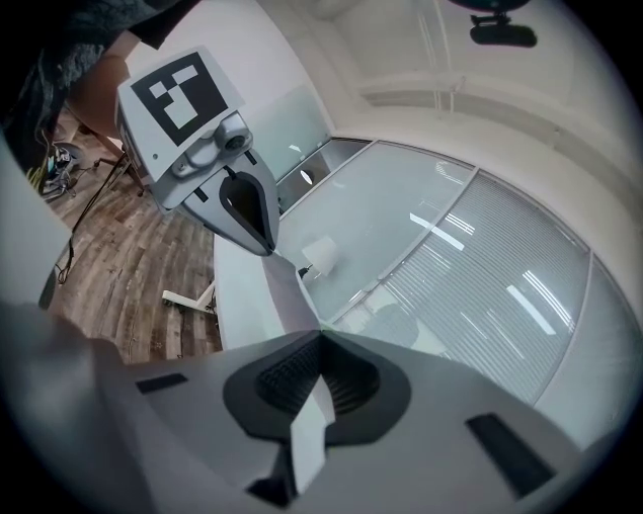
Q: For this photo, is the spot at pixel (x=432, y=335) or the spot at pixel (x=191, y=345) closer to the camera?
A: the spot at pixel (x=432, y=335)
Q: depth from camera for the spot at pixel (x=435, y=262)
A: approximately 605mm
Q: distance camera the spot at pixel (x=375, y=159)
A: approximately 1086mm
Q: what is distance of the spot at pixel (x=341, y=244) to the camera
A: approximately 888mm
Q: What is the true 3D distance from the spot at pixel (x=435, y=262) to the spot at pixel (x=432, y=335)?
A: approximately 319mm
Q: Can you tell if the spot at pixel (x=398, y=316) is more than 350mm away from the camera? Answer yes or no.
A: yes
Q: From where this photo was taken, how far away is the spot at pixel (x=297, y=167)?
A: approximately 1795mm
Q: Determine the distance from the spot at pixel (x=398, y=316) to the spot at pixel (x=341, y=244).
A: approximately 490mm
